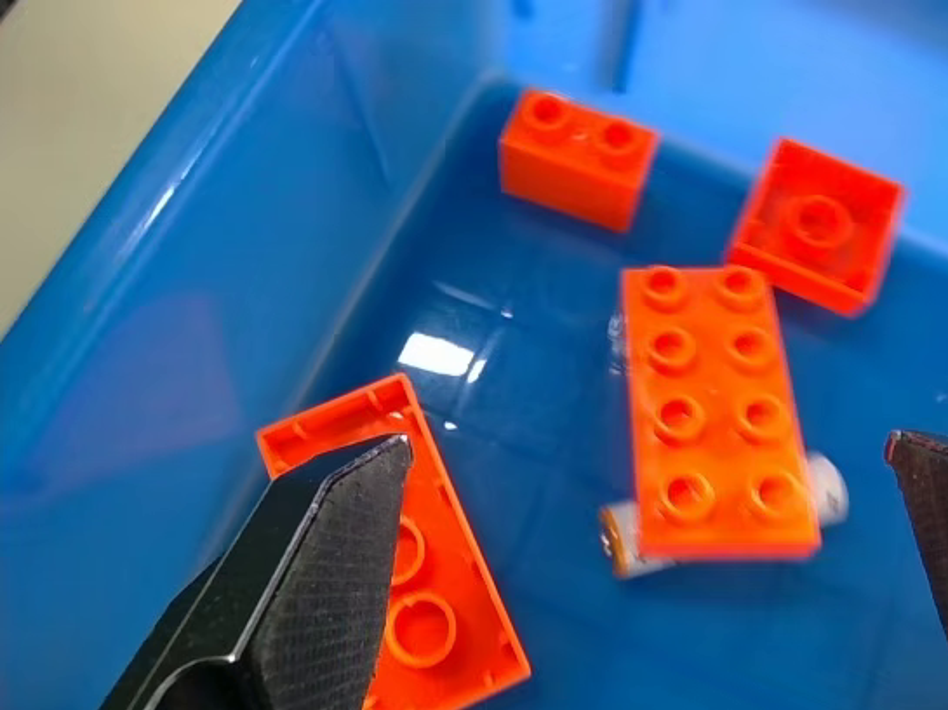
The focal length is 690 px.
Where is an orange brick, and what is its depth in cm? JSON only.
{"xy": [721, 468], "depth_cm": 12.8}
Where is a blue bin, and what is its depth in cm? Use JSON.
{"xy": [752, 705], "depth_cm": 13.6}
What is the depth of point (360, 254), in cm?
15.5
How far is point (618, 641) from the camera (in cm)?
13.8
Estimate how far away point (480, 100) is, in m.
0.175
